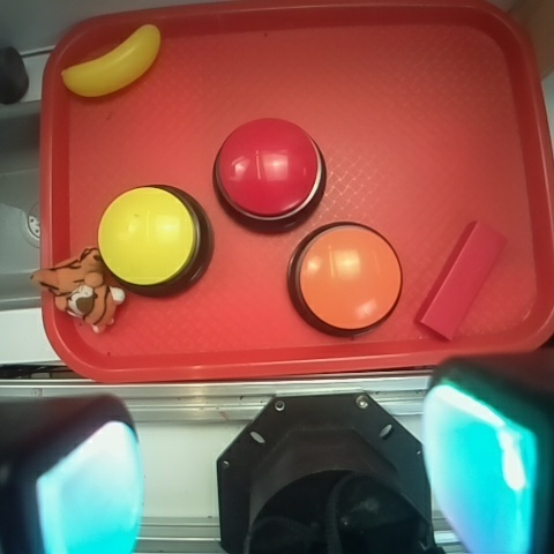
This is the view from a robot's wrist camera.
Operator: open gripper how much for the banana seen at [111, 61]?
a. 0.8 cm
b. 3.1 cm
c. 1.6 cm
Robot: b
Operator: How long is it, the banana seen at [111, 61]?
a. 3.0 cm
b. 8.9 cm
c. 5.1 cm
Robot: b
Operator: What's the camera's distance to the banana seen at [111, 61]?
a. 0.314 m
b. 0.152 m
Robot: a
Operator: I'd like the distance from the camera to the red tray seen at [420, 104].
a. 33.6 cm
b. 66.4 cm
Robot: a
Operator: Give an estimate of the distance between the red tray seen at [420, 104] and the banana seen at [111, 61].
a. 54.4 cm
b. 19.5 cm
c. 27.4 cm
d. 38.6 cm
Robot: c
